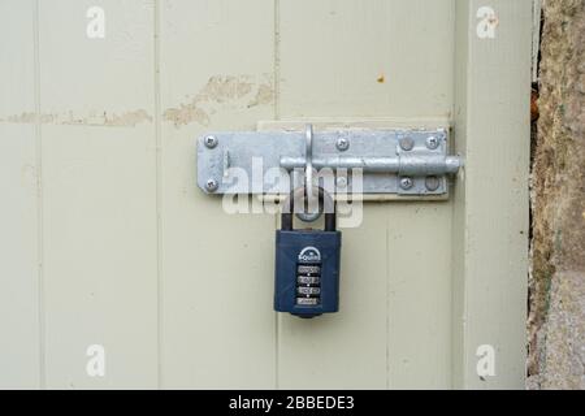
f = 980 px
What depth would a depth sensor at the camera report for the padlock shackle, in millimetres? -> Approx. 765 millimeters
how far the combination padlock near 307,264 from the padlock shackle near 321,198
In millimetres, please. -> Approx. 54 millimeters
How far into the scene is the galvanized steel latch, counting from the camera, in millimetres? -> Approx. 777 millimeters
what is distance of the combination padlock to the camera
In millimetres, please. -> Approx. 751 millimeters
